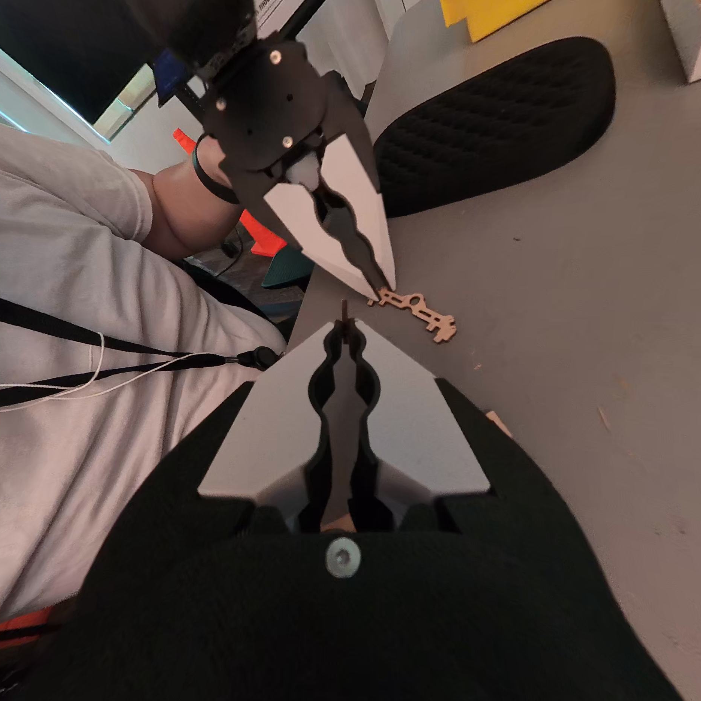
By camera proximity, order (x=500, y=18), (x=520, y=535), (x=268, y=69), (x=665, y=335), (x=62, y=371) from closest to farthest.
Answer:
(x=520, y=535), (x=665, y=335), (x=268, y=69), (x=62, y=371), (x=500, y=18)

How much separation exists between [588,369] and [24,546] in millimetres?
359

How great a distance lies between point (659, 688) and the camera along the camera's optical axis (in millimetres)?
41

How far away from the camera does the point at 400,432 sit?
3.06 inches

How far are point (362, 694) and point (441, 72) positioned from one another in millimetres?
453

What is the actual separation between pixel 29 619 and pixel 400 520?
6.552ft

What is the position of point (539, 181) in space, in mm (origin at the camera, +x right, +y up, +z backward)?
(124, 111, -198)

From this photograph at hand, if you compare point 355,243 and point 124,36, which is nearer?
point 355,243

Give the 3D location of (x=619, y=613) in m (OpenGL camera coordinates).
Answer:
(0.042, -0.041, -0.048)

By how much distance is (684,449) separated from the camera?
114 mm

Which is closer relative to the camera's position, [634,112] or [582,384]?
[582,384]

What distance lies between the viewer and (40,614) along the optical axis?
1.254m

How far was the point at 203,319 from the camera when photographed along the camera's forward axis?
1.109 feet

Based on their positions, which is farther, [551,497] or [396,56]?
[396,56]

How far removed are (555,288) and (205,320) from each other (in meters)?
0.323

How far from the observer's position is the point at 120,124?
2753 millimetres

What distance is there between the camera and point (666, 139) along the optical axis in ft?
0.546

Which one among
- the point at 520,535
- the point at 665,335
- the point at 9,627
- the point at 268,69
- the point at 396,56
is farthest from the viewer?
the point at 9,627

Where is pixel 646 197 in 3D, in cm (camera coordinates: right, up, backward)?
(15.5, 8.0, -15.9)

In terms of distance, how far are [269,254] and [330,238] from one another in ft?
5.682

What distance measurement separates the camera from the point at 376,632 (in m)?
0.043

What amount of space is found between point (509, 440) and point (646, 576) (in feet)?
0.291

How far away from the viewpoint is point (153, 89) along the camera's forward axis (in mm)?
2521
